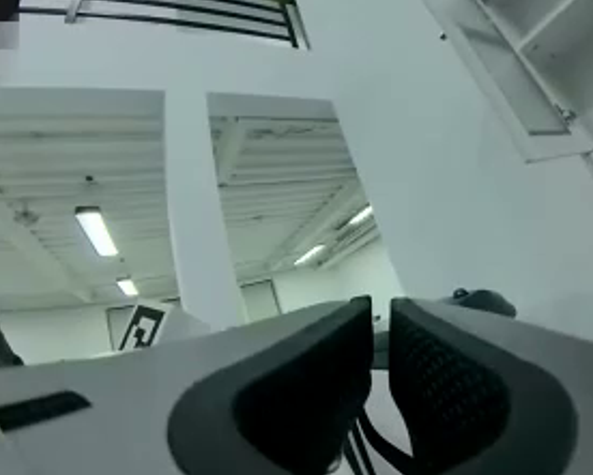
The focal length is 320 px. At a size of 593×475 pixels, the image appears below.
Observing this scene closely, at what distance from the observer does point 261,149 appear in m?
2.771

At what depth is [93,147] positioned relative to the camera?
2.280 metres

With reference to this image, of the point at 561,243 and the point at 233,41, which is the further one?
the point at 233,41

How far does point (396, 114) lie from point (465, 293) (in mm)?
958

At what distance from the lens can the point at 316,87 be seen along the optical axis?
6.354 feet

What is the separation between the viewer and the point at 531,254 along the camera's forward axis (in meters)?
0.963

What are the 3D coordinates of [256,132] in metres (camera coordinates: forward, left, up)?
(2.521, 0.337, 0.815)

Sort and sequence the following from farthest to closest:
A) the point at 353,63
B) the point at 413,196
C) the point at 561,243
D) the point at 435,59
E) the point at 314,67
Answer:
the point at 314,67
the point at 353,63
the point at 413,196
the point at 435,59
the point at 561,243

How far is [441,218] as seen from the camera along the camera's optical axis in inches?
51.93

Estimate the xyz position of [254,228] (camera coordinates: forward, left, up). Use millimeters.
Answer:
(4516, 561, 108)

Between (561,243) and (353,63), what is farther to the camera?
(353,63)

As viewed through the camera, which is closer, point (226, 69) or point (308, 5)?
point (226, 69)

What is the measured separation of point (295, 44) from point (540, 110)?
2.225 metres

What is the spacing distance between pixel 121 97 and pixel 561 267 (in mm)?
2042

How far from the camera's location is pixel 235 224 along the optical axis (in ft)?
13.814

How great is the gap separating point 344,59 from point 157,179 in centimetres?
196.1

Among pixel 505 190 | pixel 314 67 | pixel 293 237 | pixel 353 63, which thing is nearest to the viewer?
pixel 505 190

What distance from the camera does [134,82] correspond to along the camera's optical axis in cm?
149.2

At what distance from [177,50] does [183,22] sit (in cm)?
49.7

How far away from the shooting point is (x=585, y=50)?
0.581m

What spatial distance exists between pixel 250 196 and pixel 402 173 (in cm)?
230.5

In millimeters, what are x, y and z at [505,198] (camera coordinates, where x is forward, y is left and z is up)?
(1010, -745, 104)

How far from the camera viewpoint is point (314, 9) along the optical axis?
197.6 cm
